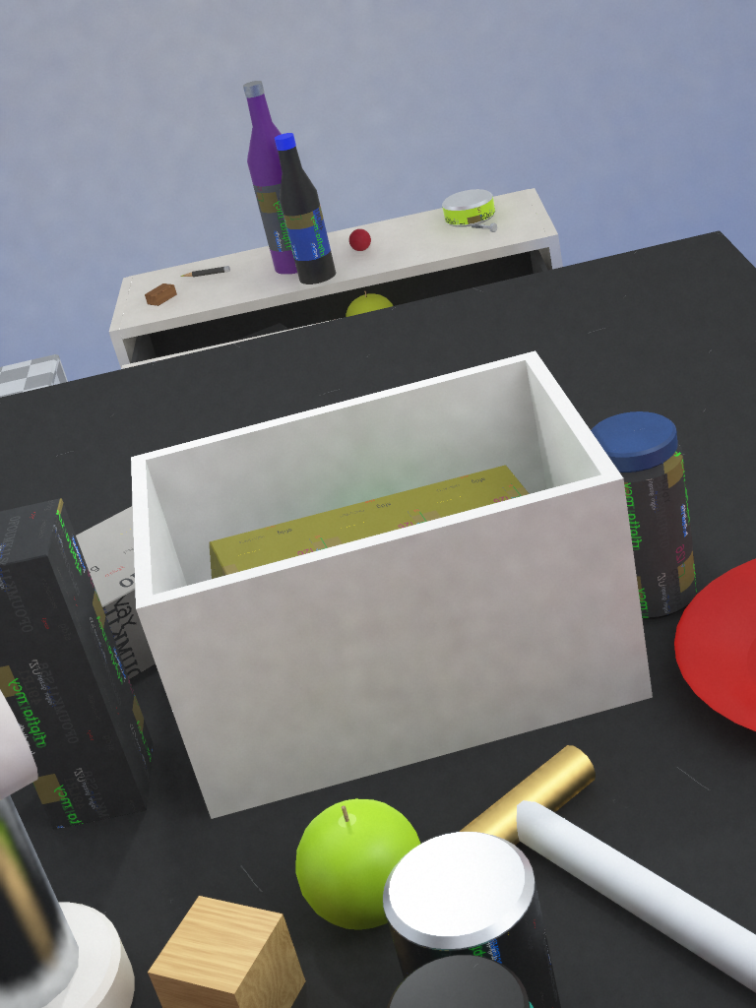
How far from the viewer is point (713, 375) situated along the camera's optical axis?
1.28 metres

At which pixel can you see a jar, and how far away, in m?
(654, 507), 0.941 m

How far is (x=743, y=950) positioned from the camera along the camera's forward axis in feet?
2.33

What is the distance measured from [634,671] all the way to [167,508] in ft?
1.15

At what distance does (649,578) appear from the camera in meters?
0.97

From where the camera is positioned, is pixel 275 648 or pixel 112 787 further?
pixel 112 787

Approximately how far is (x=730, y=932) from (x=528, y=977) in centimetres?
12.1

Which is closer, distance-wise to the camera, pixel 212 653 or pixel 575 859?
pixel 575 859

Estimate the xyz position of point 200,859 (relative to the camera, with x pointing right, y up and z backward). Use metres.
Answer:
(-0.112, -0.224, -0.880)

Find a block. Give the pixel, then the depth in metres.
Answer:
(227, 960), 0.734 metres

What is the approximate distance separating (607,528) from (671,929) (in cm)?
24.0

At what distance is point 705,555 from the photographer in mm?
1047

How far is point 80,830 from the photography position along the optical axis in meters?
0.93

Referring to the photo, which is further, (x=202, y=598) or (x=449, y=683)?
(x=449, y=683)

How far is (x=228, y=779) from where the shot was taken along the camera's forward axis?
0.90 meters

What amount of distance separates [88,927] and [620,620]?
372 millimetres

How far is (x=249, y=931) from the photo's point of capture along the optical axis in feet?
2.45

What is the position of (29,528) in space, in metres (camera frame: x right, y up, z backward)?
(-0.214, -0.015, -0.859)

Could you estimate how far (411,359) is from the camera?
56.90 inches
